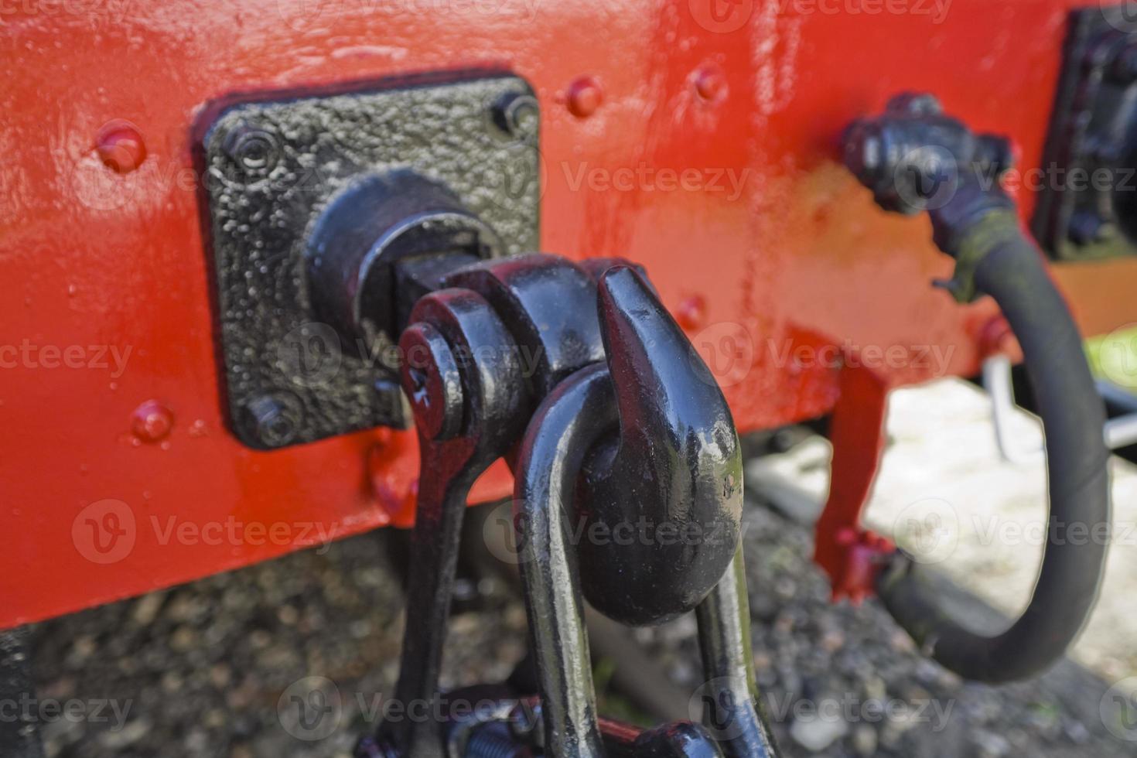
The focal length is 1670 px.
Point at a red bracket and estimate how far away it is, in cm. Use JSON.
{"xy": [854, 483], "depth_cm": 162.9}
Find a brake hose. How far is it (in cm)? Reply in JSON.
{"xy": [1066, 455], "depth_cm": 139.9}
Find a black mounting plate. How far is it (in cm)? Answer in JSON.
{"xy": [288, 200], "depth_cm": 130.9}
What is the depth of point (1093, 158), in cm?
168.4
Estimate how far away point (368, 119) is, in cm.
131.0
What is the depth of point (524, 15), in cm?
136.6
